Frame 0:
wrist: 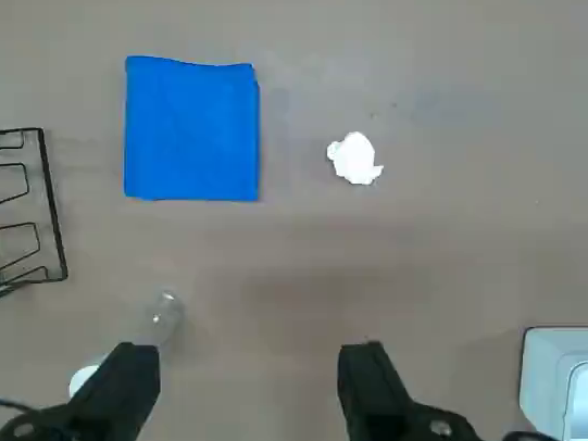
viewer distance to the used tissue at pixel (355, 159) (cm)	59
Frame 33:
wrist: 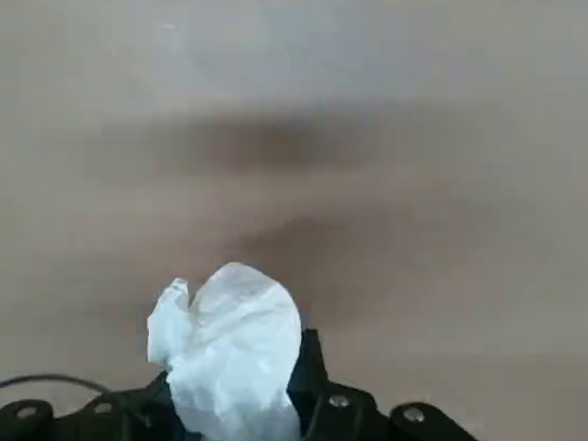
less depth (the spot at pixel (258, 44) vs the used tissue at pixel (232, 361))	used tissue at pixel (232, 361)
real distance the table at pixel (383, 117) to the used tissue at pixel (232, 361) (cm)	14
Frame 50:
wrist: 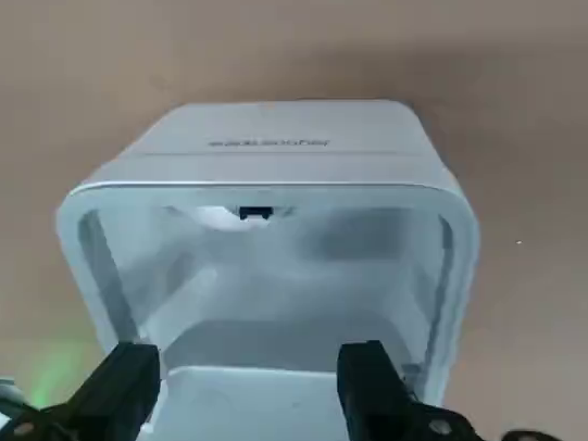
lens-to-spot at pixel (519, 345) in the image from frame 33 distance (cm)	25
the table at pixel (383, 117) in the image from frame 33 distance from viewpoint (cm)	21
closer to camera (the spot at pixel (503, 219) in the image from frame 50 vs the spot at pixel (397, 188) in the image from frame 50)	spot at pixel (397, 188) in the image from frame 50
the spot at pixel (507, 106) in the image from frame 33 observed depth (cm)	21
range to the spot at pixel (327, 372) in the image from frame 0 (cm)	65
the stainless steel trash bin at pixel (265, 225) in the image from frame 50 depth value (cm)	27
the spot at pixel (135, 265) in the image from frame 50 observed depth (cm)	19
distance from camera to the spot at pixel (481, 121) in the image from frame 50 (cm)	24
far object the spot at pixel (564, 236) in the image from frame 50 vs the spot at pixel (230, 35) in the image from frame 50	spot at pixel (564, 236) in the image from frame 50
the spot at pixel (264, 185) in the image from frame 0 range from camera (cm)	60
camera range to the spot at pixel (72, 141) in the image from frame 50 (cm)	26
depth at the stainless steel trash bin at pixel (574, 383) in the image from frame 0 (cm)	53
